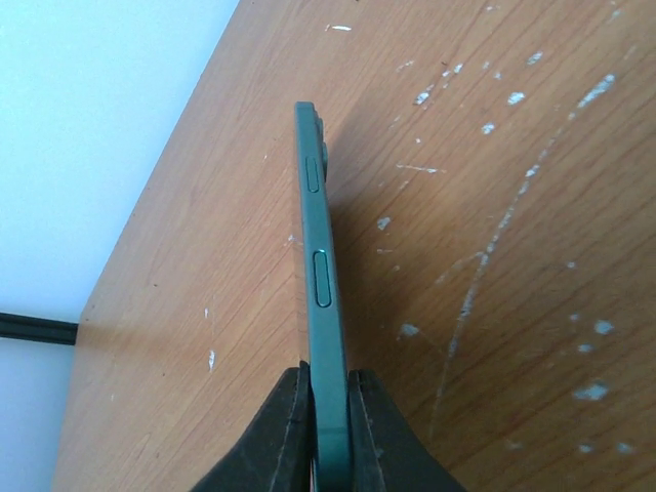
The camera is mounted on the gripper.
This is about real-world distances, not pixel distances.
What is the distance between pixel (x=337, y=435) and pixel (x=155, y=424), measured point to point? Roughly is fine.
27 cm
From where this photo was taken, how far away is pixel (x=571, y=461)? Roughly is fine.
9 cm
For this image, determine the depth of pixel (x=33, y=152). Roughly is fine.
50 cm
Depth of pixel (x=185, y=412) from the viewer? Roughly is fine.
26 cm
